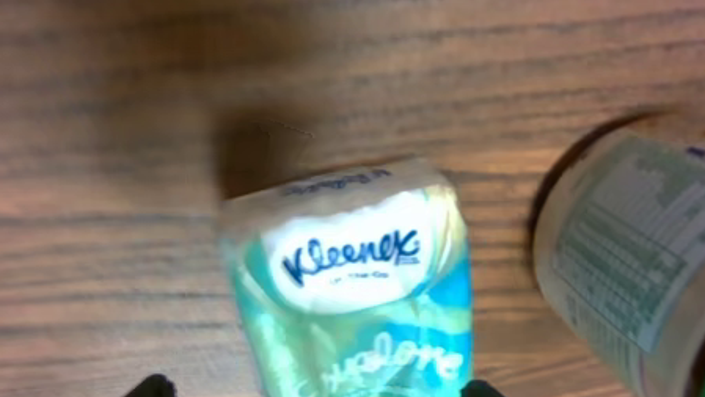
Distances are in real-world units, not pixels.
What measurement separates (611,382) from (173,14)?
0.18 metres

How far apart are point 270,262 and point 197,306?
0.04 m

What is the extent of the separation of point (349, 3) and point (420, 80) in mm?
24

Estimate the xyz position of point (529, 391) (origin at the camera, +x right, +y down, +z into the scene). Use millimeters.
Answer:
(59, 65, 170)

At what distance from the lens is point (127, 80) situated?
0.11 m

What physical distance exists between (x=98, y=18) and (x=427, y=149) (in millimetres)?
80

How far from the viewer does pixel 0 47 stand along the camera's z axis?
0.10 metres

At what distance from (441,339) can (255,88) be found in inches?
2.90

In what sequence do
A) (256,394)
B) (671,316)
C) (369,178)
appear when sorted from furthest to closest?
1. (256,394)
2. (369,178)
3. (671,316)

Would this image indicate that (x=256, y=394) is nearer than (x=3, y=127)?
No

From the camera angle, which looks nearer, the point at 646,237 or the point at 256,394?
the point at 646,237

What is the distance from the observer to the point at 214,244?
0.13 m

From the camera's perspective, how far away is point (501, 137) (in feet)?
0.44

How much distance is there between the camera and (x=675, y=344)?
0.09 meters

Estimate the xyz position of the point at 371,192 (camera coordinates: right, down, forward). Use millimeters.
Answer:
(4, -1, 109)

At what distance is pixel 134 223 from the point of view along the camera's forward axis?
0.12 metres

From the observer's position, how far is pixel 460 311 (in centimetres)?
12.2

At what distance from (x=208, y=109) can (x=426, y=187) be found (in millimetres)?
52

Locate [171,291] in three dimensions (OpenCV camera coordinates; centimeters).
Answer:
(-4.7, 2.4, 13.0)

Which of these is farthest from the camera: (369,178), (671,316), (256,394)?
(256,394)

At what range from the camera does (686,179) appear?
106mm

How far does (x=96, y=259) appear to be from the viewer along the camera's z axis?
12.2 cm
